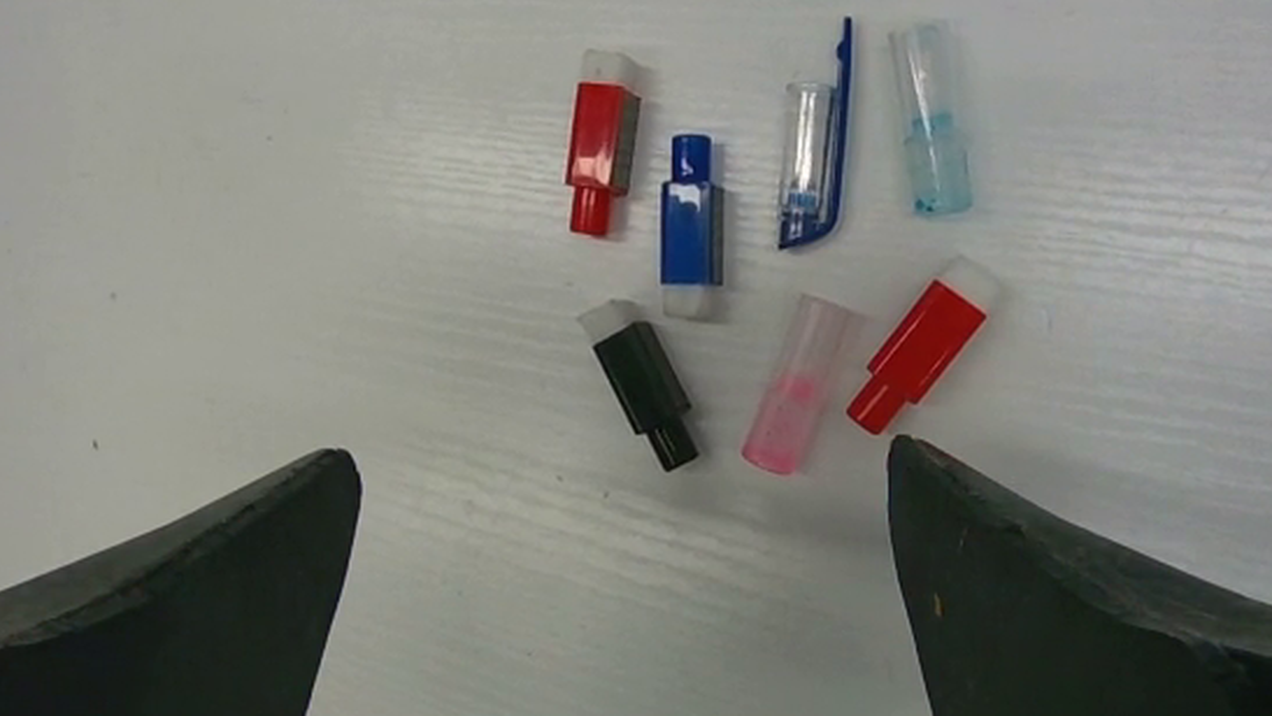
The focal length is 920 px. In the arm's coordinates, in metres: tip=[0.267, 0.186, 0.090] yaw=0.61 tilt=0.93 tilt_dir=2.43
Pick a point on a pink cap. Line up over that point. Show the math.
Pink cap: pixel (782, 428)
Spot straight below the gripper: (714, 437)
Gap right in the image ~ 0.017 m
Gap up in the image ~ 0.002 m
Image right, in the arm's axes = (cos(yaw), sin(yaw)) = (cos(0.61), sin(0.61)) = (0.820, 0.573)
Image up, in the arm's axes = (-sin(yaw), cos(yaw)) = (-0.573, 0.820)
Move = gap right * image right + gap up * image up = 0.017 * (0.820, 0.573) + 0.002 * (-0.573, 0.820) = (0.013, 0.011) m
New position = tip + move = (0.267, 0.186) + (0.013, 0.011) = (0.280, 0.197) m
Length of the move = sqrt(0.013**2 + 0.011**2) = 0.017 m
Already lined up (within 0.02 m)? 0.017 < 0.02, so yes
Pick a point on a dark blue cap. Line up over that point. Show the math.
Dark blue cap: pixel (689, 149)
Spot straight below the gripper: (714, 437)
Gap right in the image ~ -0.002 m
Gap up in the image ~ 0.062 m
Image right, in the arm's axes = (cos(yaw), sin(yaw)) = (cos(0.61), sin(0.61)) = (0.820, 0.573)
Image up, in the arm's axes = (-sin(yaw), cos(yaw)) = (-0.573, 0.820)
Move = gap right * image right + gap up * image up = -0.002 * (0.820, 0.573) + 0.062 * (-0.573, 0.820) = (-0.037, 0.050) m
New position = tip + move = (0.267, 0.186) + (-0.037, 0.050) = (0.230, 0.236) m
Length of the move = sqrt((-0.037)**2 + 0.050**2) = 0.062 m
Already lined up (within 0.02 m)? 0.062 >= 0.02, so no
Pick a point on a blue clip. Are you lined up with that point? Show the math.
Blue clip: pixel (803, 226)
Spot straight below the gripper: (714, 437)
Gap right in the image ~ 0.022 m
Gap up in the image ~ 0.046 m
Image right, in the arm's axes = (cos(yaw), sin(yaw)) = (cos(0.61), sin(0.61)) = (0.820, 0.573)
Image up, in the arm's axes = (-sin(yaw), cos(yaw)) = (-0.573, 0.820)
Move = gap right * image right + gap up * image up = 0.022 * (0.820, 0.573) + 0.046 * (-0.573, 0.820) = (-0.008, 0.050) m
New position = tip + move = (0.267, 0.186) + (-0.008, 0.050) = (0.259, 0.236) m
Length of the move = sqrt((-0.008)**2 + 0.050**2) = 0.051 m
Lined up (within 0.02 m)? 0.051 >= 0.02, so no
